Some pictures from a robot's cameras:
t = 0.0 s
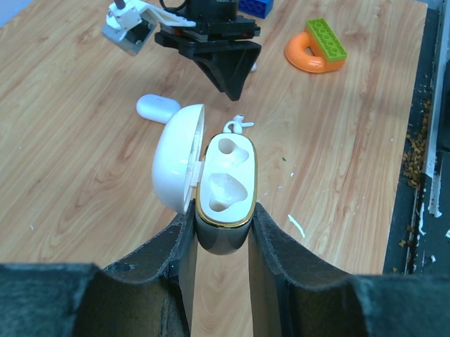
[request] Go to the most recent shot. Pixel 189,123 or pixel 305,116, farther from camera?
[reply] pixel 305,116
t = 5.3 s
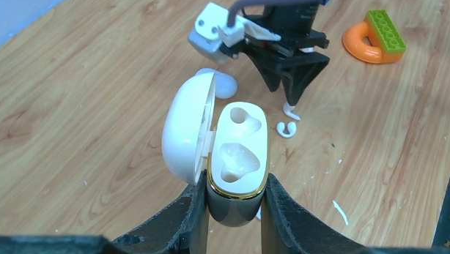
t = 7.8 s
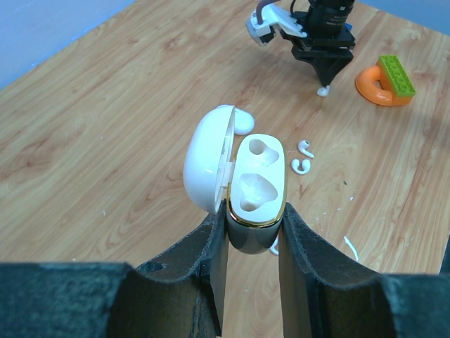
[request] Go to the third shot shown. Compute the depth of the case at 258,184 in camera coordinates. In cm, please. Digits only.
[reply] 12.1
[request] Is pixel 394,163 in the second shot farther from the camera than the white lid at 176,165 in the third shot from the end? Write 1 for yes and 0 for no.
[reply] 1
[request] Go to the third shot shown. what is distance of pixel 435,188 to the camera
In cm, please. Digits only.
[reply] 41.6
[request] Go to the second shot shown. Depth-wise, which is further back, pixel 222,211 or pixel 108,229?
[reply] pixel 108,229
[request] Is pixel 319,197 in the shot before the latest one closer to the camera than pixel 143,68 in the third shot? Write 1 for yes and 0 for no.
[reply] 1
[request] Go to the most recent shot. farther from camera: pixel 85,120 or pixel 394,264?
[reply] pixel 85,120
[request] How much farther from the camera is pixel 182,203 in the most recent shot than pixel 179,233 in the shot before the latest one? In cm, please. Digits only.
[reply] 34.1
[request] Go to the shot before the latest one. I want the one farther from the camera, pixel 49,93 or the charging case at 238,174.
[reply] pixel 49,93
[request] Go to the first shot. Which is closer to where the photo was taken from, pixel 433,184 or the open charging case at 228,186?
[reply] open charging case at 228,186
